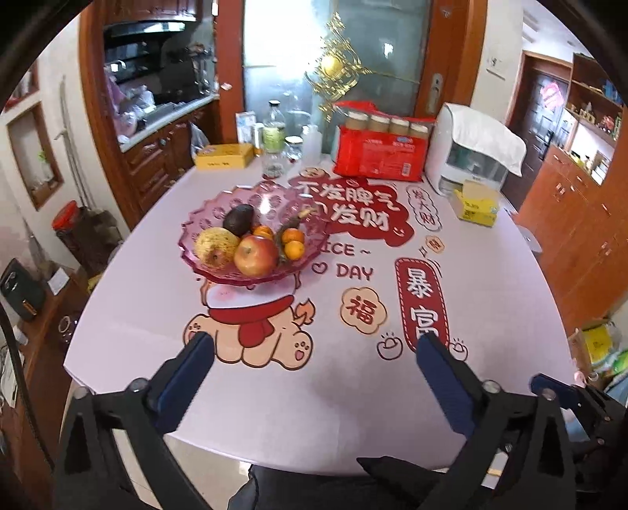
What's the distance to the surface at <162, 303> from the camera position? -> roughly 14.8 inches
What's the distance to the pink bowl near <196, 220> from the camera position? -> roughly 17.3 inches
What's the distance to the surface at <433, 215> from the camera position? -> roughly 23.5 inches
What's the distance to the counter near <275, 412> from the camera position? -> roughly 11.1 inches
What's the distance to the surface at <362, 260> from the camera position? -> roughly 18.6 inches
